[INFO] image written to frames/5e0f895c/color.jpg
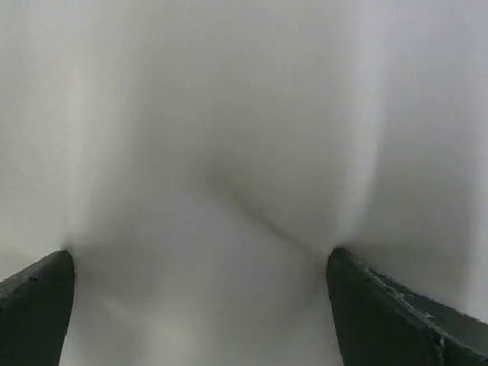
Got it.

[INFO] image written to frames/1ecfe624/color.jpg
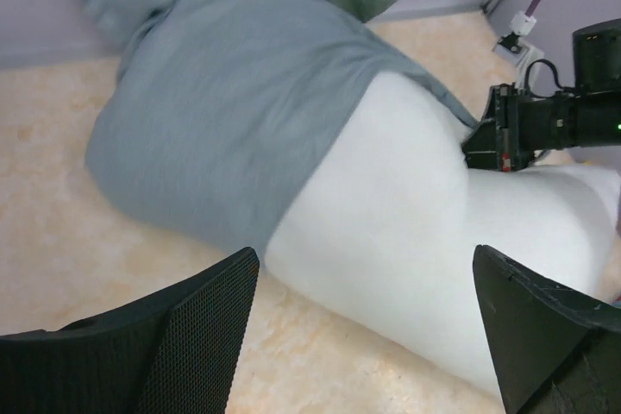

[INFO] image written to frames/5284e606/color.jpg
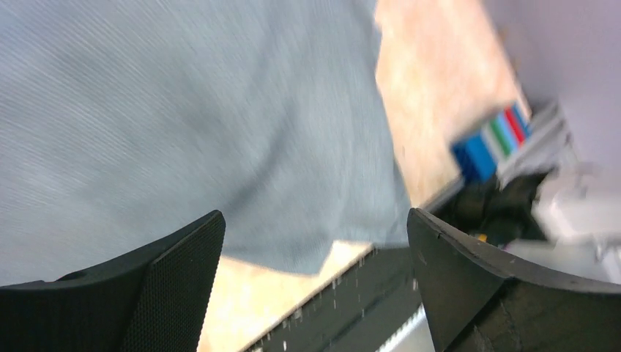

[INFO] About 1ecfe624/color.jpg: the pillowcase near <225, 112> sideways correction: Left by 130 mm.
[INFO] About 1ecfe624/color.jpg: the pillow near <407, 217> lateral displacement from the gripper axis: Right by 41 mm.
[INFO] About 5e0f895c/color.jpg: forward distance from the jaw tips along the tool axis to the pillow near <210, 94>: 41 mm.
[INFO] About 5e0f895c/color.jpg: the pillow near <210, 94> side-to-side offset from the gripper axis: Right by 3 mm.
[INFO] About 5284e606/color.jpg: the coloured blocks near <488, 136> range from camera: 483 mm.
